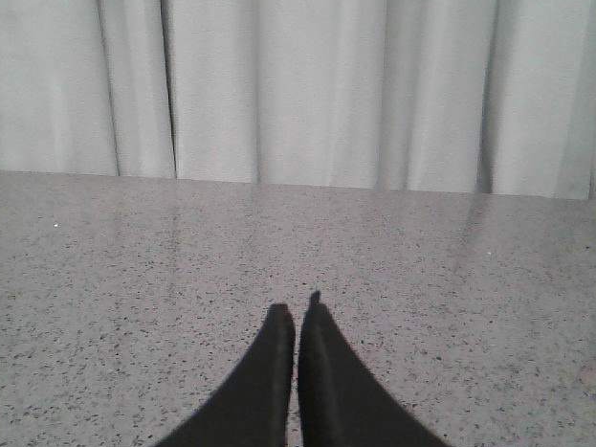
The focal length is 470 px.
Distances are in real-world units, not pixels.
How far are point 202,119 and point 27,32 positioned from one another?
228 millimetres

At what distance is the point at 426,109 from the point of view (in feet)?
1.911

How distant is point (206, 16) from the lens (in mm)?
544

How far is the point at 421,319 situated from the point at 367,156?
0.314 metres

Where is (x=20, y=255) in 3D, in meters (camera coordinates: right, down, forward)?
(-0.228, 0.026, 0.394)

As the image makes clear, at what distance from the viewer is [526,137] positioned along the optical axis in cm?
60.3

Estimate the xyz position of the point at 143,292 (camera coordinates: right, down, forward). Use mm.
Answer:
(-111, 49, 343)

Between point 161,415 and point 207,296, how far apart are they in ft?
0.373

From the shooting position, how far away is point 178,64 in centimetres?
56.2

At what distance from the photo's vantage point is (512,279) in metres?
0.392

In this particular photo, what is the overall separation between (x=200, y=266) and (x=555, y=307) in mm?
271

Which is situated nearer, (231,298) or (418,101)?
(231,298)

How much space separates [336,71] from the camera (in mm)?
558

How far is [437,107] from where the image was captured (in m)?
0.583

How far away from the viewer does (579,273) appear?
1.346 ft

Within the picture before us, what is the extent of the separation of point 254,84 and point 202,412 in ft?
1.839

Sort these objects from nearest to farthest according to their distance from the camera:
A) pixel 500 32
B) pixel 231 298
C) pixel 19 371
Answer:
pixel 19 371, pixel 231 298, pixel 500 32

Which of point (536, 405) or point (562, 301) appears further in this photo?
point (562, 301)

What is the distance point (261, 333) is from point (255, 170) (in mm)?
535

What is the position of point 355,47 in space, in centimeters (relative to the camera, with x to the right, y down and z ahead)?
(6.6, -20.3, 53.9)

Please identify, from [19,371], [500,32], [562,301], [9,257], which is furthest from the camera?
[500,32]

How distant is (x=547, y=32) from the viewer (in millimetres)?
555
